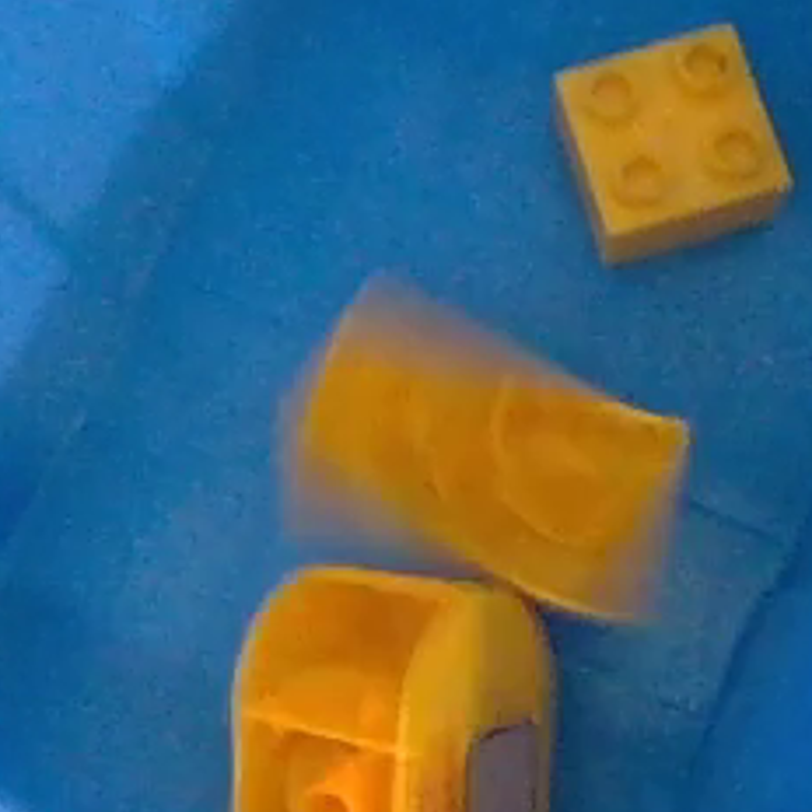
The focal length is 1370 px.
Operator: Which direction, right or left, gets the square four-stud brick near x=673, y=141 over to the rounded brick near x=393, y=796?
Robot: left
Operator: Which vertical direction in the image is the square four-stud brick near x=673, y=141 from the rounded brick near x=393, y=796? Answer up or down.
Robot: up
Operator: From what you can see, is the square four-stud brick near x=673, y=141 narrow enough to fit between fingers opened to 5 centimetres? Return a boolean.
Robot: True
